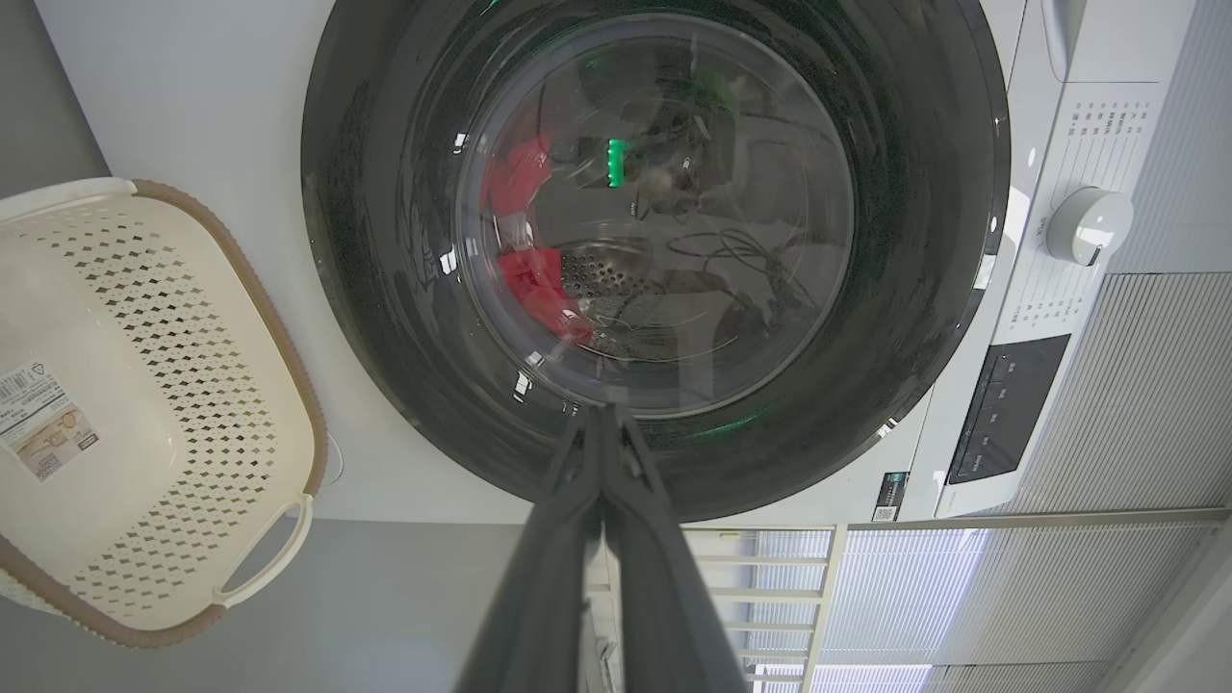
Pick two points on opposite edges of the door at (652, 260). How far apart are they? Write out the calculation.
True size ≈ 43.8 cm
Opposite edges: (315, 260), (981, 260)
Size in pixels = 981 - 315 = 666 px
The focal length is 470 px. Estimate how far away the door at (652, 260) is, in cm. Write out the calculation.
Distance from the camera = focal length * true size / size in pixels = 470 * 43.8 / 666 = 30.9 cm
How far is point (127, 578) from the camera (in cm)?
32.7
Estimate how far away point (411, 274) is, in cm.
33.3
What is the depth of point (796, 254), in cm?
34.9
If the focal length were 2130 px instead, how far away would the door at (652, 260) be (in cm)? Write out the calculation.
Distance from the camera = focal length * true size / size in pixels = 2130 * 43.8 / 666 = 140.1 cm
